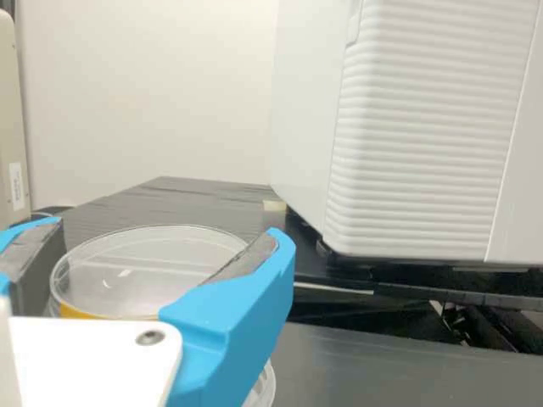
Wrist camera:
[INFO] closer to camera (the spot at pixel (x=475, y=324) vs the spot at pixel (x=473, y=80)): The spot at pixel (x=473, y=80).
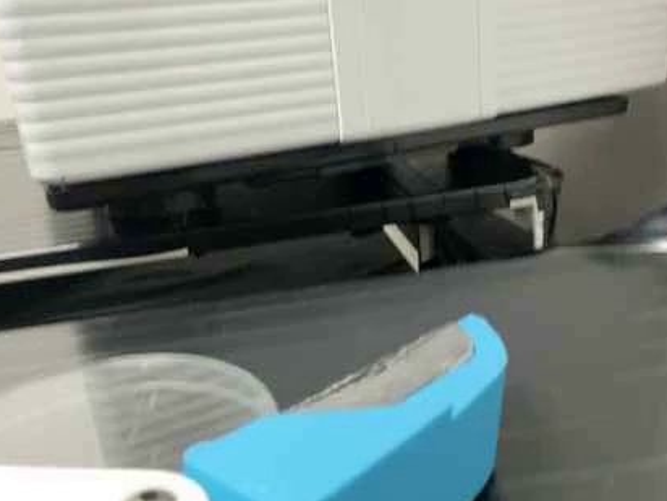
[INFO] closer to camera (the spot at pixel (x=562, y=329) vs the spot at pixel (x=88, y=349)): The spot at pixel (x=562, y=329).
